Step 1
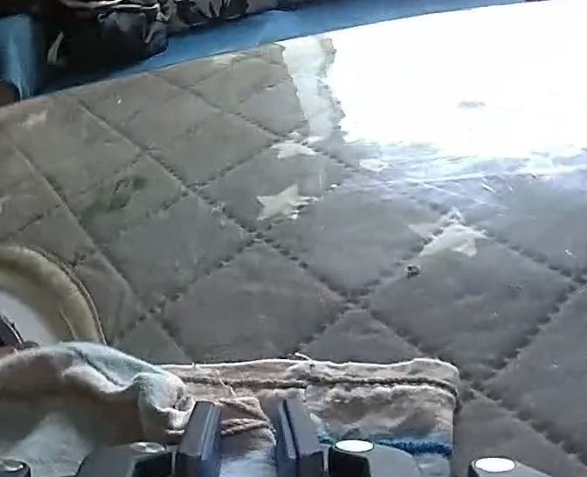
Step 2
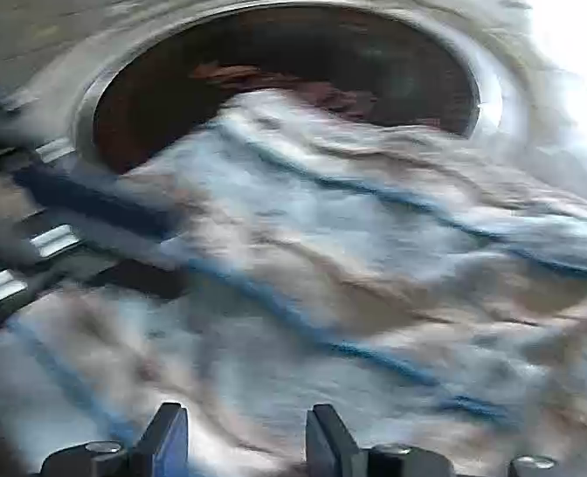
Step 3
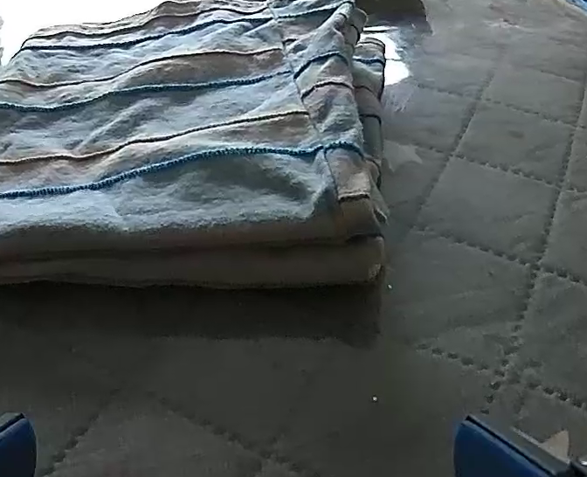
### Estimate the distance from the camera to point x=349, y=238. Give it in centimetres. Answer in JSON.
{"result_cm": 20.7}

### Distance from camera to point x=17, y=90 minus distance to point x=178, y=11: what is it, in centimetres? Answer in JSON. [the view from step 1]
{"result_cm": -25.3}

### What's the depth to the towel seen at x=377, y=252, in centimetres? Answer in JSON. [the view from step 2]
{"result_cm": 23.5}

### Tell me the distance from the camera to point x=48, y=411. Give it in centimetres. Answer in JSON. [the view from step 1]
{"result_cm": 17.2}

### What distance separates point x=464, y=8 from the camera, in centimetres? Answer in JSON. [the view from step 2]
{"result_cm": 44.9}

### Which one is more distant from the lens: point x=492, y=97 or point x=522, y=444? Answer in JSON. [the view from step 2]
{"result": "point x=492, y=97"}

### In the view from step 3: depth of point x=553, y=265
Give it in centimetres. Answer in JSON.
{"result_cm": 22.6}

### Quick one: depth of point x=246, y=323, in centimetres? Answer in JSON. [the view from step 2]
{"result_cm": 22.2}

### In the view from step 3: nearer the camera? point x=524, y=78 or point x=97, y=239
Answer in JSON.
{"result": "point x=97, y=239"}

